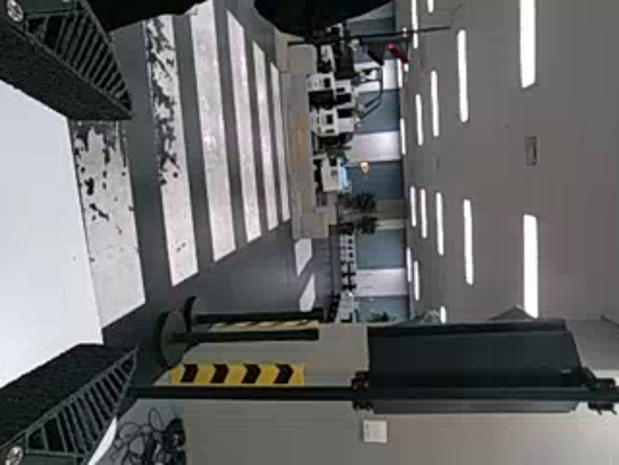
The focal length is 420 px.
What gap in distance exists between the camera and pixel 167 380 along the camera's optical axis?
7.845 ft

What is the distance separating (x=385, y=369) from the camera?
156.5 centimetres

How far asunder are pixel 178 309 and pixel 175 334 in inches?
8.43

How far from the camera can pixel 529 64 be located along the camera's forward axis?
374.9 cm

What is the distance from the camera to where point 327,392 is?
151.7 centimetres

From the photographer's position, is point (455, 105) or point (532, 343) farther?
point (455, 105)

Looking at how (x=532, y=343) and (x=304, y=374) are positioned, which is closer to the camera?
(x=532, y=343)

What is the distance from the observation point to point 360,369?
236.7 cm

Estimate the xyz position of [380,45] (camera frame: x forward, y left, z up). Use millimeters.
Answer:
(6215, -1031, 2757)

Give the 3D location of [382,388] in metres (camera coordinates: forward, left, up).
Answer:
(1.489, -0.252, -0.548)

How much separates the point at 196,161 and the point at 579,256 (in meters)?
2.846

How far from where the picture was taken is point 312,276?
871.4cm

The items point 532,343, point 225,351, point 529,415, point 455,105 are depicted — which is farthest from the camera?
point 455,105

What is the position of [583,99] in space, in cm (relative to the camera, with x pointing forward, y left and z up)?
(292.2, -186.0, 90.5)

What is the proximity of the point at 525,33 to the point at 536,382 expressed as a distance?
339.2 cm

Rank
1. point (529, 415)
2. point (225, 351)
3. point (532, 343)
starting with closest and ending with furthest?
point (532, 343) → point (529, 415) → point (225, 351)

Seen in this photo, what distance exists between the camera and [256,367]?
2398 millimetres

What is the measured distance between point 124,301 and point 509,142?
13.000 ft

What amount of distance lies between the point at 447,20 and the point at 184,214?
19.630 ft

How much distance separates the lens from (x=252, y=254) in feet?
14.256

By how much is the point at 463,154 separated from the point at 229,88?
12.824 feet

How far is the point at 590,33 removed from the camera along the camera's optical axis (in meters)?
2.790

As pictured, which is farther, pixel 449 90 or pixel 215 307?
pixel 449 90
